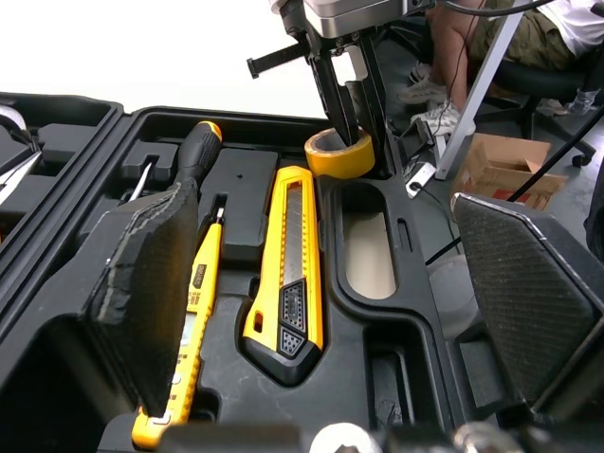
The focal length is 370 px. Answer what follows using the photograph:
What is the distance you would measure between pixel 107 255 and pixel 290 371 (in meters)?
0.112

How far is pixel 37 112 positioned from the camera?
272mm

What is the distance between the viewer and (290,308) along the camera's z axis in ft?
0.569

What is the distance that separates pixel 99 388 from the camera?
62mm

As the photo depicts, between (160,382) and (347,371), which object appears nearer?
(160,382)

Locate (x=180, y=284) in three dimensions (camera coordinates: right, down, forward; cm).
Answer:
(-2.7, 1.3, 8.3)

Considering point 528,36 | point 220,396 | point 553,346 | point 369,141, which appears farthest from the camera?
point 528,36

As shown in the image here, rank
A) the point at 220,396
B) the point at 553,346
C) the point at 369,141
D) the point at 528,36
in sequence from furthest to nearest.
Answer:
the point at 528,36 → the point at 369,141 → the point at 220,396 → the point at 553,346

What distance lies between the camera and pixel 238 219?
213 millimetres

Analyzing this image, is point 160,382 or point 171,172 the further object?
point 171,172

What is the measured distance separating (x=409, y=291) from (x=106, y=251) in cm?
14.6

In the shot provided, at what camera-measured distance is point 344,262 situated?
7.52 inches

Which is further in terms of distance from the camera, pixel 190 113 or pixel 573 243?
pixel 190 113

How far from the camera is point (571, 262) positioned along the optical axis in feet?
0.208

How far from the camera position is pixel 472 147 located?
4.062 feet

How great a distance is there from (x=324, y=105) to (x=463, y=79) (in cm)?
135.5

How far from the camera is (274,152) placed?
0.853ft

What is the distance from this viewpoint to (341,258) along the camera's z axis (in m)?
0.192

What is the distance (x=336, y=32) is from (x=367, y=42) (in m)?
0.033

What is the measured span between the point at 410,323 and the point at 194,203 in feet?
0.381

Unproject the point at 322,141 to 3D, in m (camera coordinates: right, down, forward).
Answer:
(0.014, -0.058, 0.253)

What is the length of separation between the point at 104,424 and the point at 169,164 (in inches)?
7.63

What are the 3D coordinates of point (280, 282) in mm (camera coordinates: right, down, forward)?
(-11, 27, 184)
